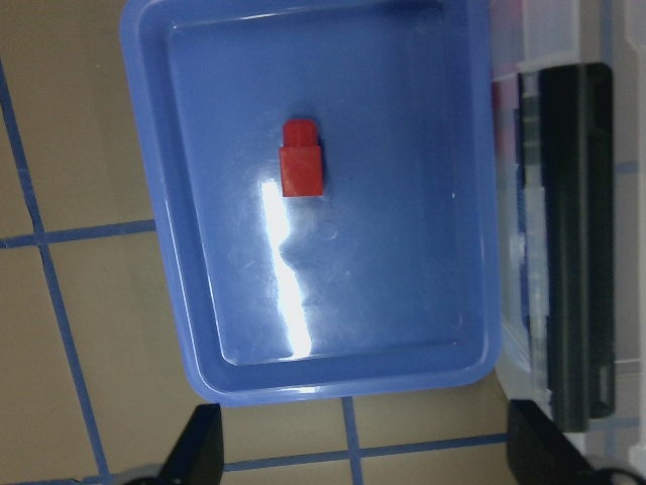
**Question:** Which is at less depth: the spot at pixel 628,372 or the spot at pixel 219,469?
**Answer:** The spot at pixel 219,469 is nearer the lens.

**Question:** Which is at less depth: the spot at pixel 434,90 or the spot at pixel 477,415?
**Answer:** The spot at pixel 434,90 is nearer the lens.

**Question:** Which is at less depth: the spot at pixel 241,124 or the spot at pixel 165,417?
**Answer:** The spot at pixel 241,124 is nearer the lens.

